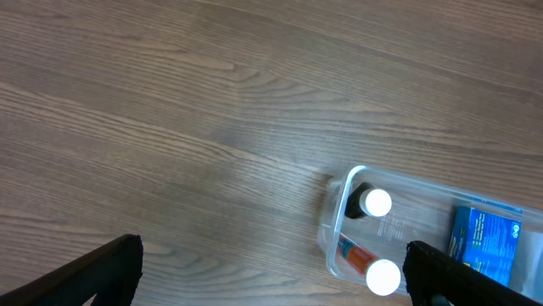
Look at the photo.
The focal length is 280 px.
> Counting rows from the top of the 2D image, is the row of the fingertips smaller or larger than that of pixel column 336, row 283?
The row number is smaller for the fingertips.
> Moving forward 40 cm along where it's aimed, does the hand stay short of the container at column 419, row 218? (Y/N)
N
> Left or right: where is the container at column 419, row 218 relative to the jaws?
Pretty sure it's right.
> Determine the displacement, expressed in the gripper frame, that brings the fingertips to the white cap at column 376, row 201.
The TCP reaches the white cap at column 376, row 201 after a tool-frame translation of 11.4 cm right, 10.7 cm down and 17.8 cm forward.
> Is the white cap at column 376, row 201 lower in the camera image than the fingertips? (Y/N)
N.
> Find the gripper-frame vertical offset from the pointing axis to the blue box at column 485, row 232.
In the gripper frame, the vertical correction needed to align with the blue box at column 485, row 232 is 20.0 cm down.
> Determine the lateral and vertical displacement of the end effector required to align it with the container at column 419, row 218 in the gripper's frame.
The alignment correction needed for the container at column 419, row 218 in the tool frame is 22.6 cm right and 20.3 cm down.
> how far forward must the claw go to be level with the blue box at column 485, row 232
23.0 cm or so.
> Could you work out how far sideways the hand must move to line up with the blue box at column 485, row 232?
30.4 cm right to line up with the blue box at column 485, row 232.
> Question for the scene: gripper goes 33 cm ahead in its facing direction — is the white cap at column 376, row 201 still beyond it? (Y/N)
N
